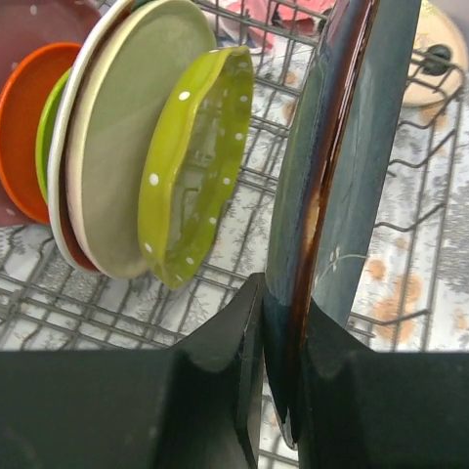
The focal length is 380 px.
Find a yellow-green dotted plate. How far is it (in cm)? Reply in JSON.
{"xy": [203, 93], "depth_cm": 22.0}
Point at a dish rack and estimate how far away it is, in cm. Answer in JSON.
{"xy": [36, 303], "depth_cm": 33.6}
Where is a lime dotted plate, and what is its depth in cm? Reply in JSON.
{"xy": [49, 109], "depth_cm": 25.5}
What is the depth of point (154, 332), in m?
0.35
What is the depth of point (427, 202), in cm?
45.4
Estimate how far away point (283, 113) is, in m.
0.46
